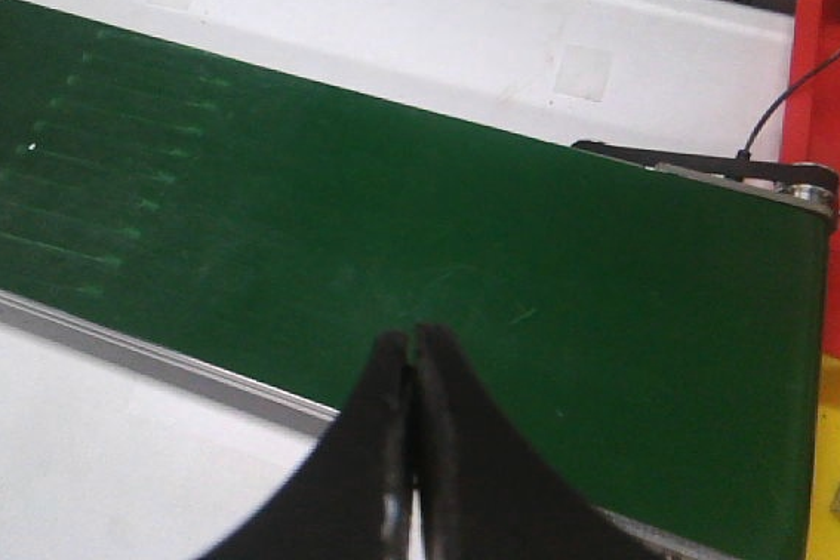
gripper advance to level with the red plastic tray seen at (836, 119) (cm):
31.2
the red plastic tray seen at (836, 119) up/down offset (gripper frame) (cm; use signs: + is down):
4.0
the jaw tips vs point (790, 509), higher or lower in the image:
higher
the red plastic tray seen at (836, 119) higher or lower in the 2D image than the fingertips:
higher
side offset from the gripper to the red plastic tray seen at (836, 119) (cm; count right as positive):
23.9
